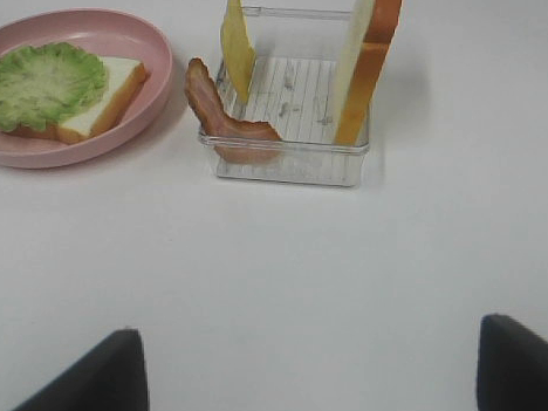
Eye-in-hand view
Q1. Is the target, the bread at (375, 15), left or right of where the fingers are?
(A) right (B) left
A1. A

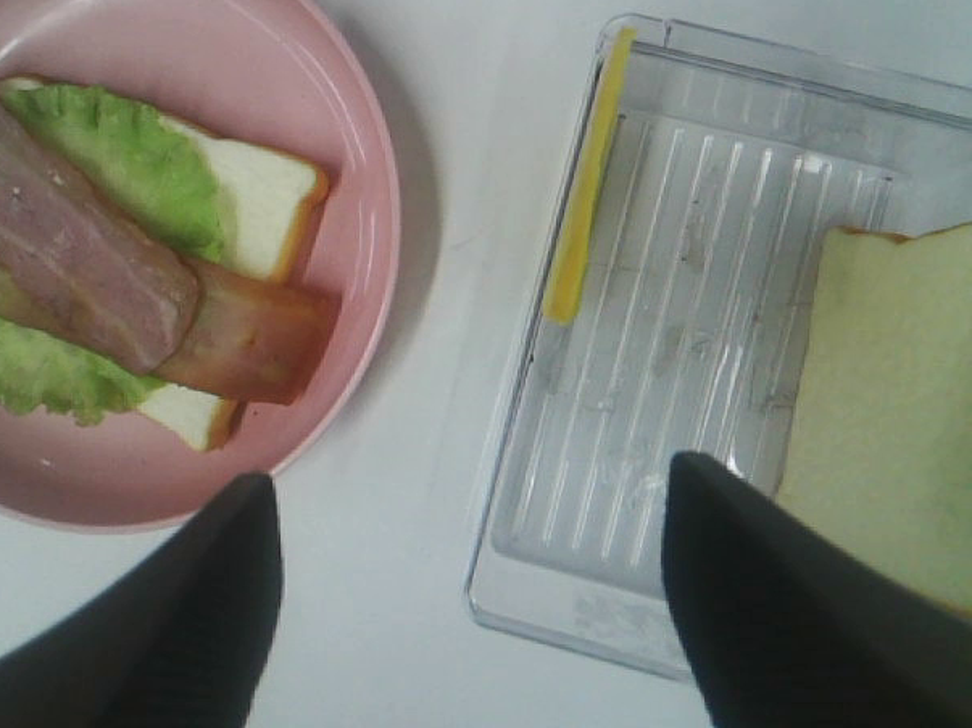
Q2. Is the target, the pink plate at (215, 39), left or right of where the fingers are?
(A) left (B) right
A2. A

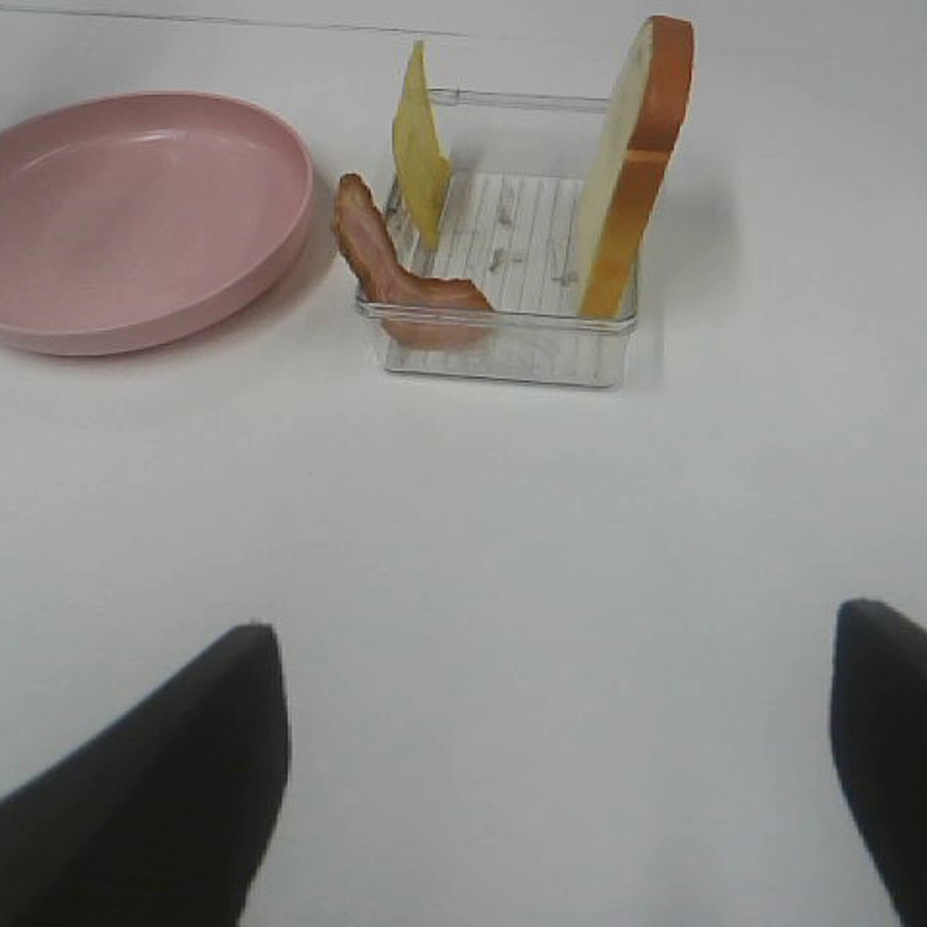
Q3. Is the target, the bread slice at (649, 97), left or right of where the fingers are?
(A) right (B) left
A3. A

